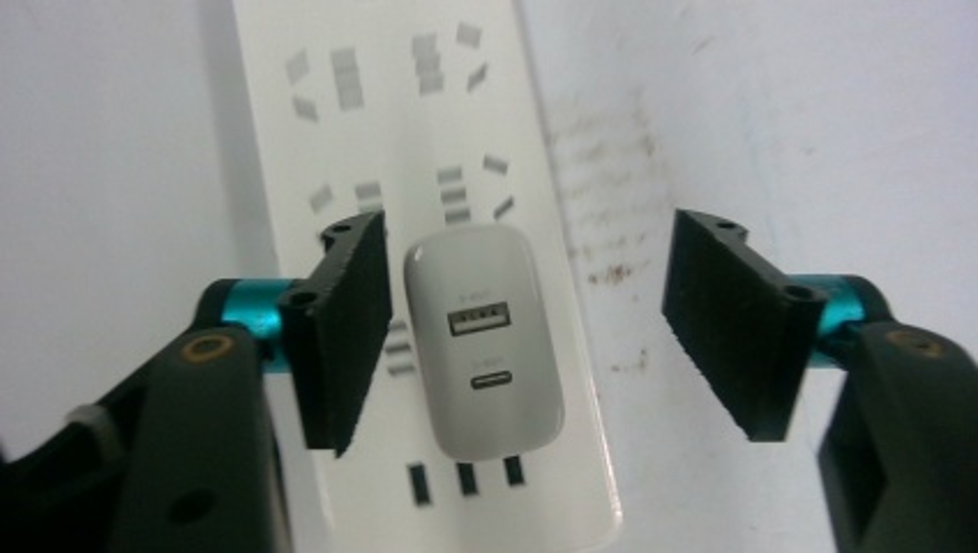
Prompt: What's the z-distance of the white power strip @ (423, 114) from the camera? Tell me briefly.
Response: Seen from the camera, the white power strip @ (423, 114) lies at a depth of 15.5 cm.

